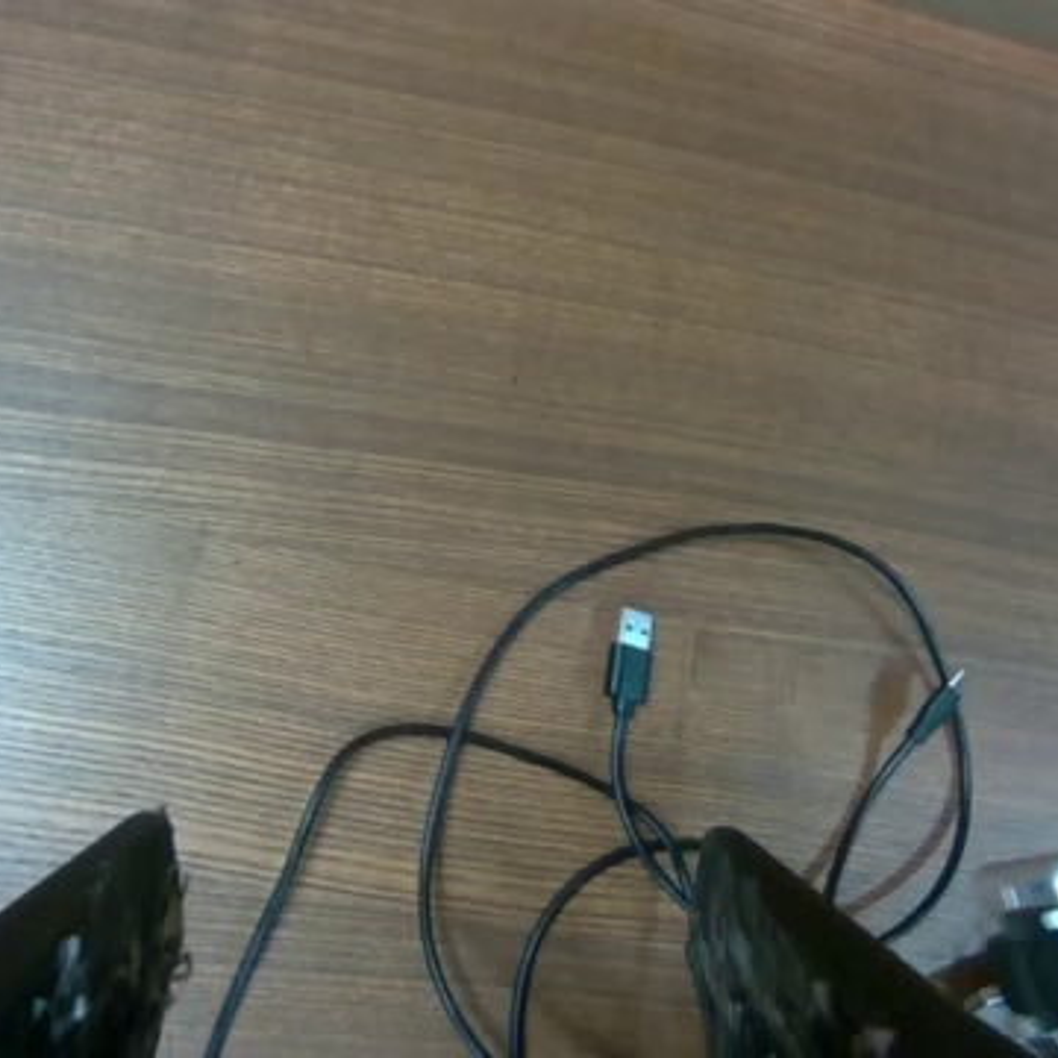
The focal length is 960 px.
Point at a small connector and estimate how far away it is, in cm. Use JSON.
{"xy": [633, 650], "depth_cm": 31.1}
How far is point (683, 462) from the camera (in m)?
0.336
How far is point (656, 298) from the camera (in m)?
0.351
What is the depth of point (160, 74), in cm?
33.9
